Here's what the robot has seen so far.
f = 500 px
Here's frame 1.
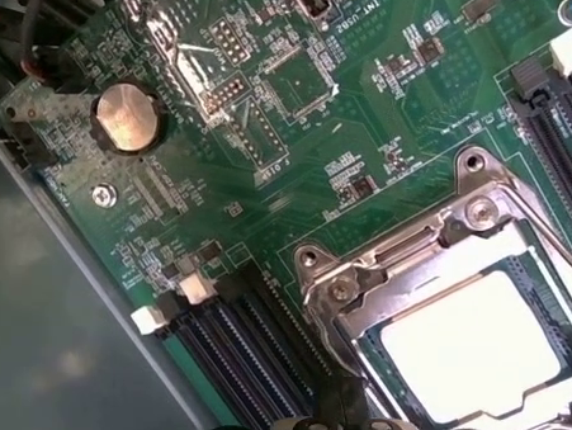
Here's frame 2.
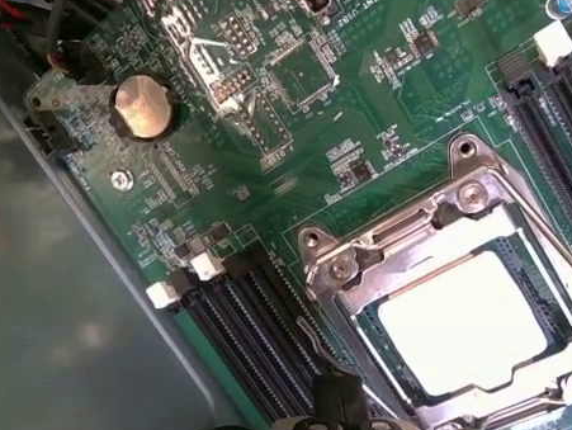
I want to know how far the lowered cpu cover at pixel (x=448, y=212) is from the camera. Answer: 15.0cm.
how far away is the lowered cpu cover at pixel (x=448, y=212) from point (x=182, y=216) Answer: 8.9cm.
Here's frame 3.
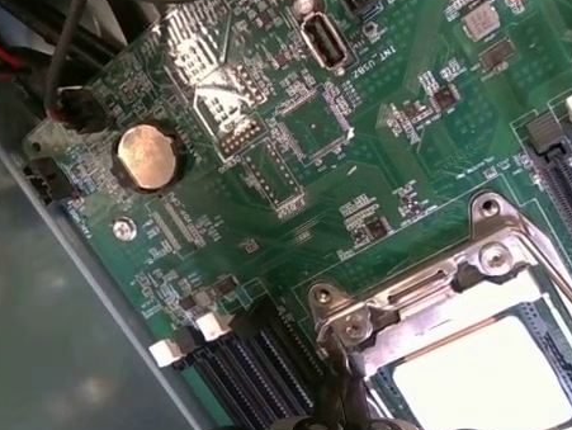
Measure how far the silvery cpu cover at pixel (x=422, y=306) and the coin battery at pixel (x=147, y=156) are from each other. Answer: 9.4cm.
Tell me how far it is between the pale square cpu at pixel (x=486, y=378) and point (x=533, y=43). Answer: 9.3cm.
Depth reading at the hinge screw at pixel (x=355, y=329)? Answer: 15.1cm.
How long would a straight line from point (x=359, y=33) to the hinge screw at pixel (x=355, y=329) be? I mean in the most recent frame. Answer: 8.5cm.
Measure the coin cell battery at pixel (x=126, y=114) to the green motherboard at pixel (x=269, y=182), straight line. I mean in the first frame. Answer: 4.7cm.
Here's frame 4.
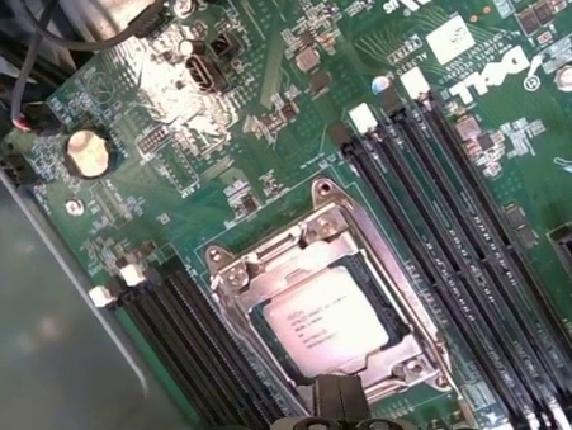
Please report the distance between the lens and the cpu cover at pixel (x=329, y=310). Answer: 20.0cm.
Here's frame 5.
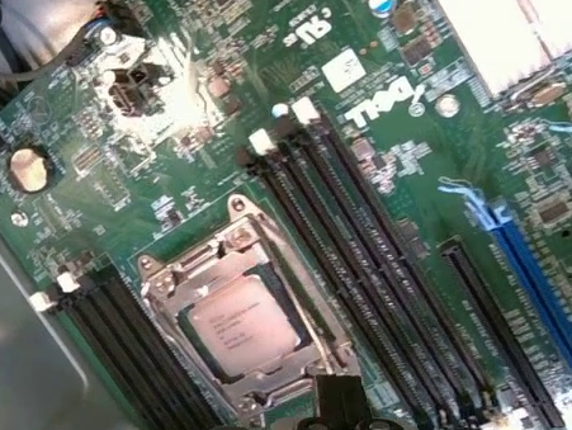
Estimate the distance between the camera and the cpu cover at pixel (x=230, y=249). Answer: 21.9cm.
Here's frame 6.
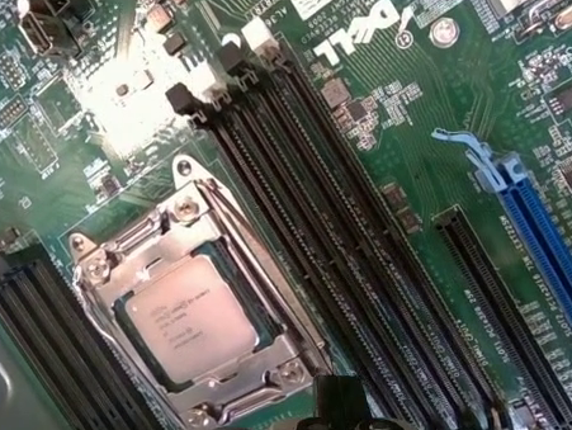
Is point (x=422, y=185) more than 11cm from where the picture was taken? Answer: Yes.
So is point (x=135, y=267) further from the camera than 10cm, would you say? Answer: Yes.
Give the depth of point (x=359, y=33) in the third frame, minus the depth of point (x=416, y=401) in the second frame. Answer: -2.9cm.
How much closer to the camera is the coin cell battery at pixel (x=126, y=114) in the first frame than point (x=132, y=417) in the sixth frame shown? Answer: 4.9cm.
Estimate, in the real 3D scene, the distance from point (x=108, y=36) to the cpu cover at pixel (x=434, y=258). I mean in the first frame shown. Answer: 11.6cm.
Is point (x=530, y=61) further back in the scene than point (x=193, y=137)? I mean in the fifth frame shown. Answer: No.
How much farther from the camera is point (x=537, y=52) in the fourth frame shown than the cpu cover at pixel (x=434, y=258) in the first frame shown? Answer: 3.0cm.
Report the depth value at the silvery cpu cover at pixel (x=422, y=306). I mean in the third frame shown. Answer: 14.3cm.
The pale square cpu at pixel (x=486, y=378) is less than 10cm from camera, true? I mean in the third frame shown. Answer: No.
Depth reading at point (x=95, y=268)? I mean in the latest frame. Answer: 18.8cm.
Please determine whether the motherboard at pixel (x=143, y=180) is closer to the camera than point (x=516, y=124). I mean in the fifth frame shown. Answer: No.
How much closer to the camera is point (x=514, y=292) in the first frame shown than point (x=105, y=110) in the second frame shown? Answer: 3.4cm.
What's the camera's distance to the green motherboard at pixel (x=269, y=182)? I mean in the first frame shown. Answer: 15.3cm.
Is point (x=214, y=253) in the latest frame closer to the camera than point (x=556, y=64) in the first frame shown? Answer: No.
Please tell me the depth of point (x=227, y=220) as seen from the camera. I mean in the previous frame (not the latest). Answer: 22.0cm.
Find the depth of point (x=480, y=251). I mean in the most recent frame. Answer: 14.9cm.
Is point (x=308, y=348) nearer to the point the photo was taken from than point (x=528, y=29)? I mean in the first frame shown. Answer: No.
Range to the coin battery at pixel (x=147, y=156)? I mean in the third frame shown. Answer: 15.5cm.
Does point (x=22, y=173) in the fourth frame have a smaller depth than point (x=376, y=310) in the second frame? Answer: No.
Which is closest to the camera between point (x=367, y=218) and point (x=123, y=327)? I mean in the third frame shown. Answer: Point (x=367, y=218).
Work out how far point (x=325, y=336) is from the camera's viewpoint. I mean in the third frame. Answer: 15.6cm.
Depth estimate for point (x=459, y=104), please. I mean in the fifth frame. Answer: 18.7cm.
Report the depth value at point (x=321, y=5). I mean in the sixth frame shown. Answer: 15.4cm.
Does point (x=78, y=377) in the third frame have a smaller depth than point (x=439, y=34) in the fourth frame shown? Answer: Yes.
